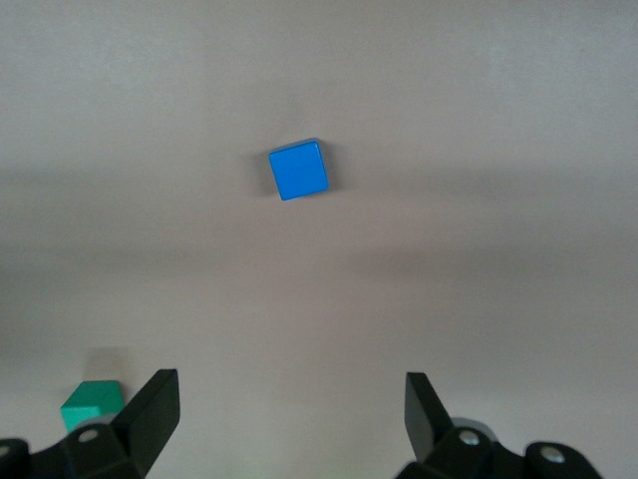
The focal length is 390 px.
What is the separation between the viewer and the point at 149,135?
1.360 feet

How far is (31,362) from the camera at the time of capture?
1.670 feet

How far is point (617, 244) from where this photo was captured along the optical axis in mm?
471

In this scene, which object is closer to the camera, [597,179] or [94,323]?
[597,179]

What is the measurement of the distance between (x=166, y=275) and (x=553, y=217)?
472mm

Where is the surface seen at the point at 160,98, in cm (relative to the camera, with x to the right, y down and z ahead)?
(-16.8, -15.0, 40.2)

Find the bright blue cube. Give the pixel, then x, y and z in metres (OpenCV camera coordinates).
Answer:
(299,169), at (-0.022, -0.071, 0.382)

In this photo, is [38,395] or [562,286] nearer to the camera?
[562,286]

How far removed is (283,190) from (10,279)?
365mm

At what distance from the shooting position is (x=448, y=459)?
0.315 ft

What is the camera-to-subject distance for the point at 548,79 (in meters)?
0.405

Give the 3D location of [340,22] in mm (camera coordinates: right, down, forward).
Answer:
(19, -218, 382)

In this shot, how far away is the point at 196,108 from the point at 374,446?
1.720ft

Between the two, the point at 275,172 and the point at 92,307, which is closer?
the point at 275,172

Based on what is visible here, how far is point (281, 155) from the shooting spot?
0.377 meters

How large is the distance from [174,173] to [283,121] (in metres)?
0.135

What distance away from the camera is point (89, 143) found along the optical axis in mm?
415

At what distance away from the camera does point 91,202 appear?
43.7 cm
